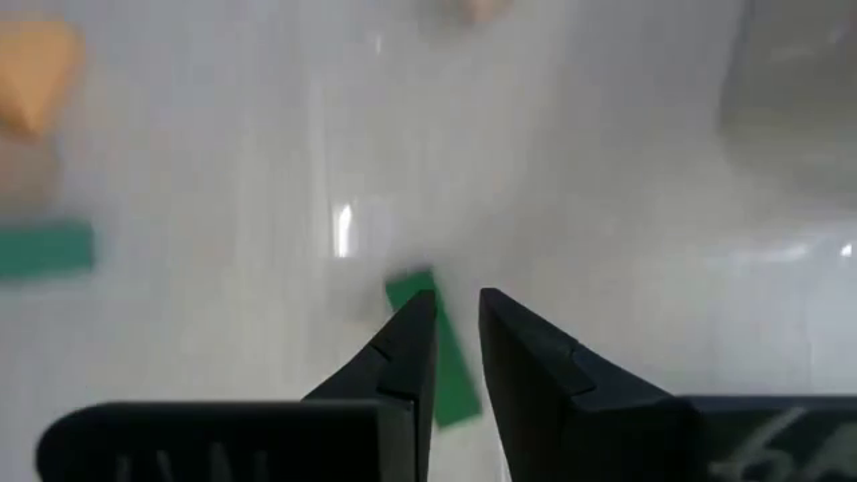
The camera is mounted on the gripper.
A scanner reads this picture one horizontal line at a time, beginning with the bottom line. Which of the green block @ column 46, row 248 or the orange block @ column 40, row 42 does it reach first?
the green block
Were the photo reflected across its vertical midline, where would the green block @ column 46, row 248 end up, right or left?
right
If this image were split down the middle into two tiles, which tile would lack the orange block @ column 40, row 42, right or left?
right
Starting from the centre of the picture, which direction leads away from the green block @ column 46, row 248, right or left?
right
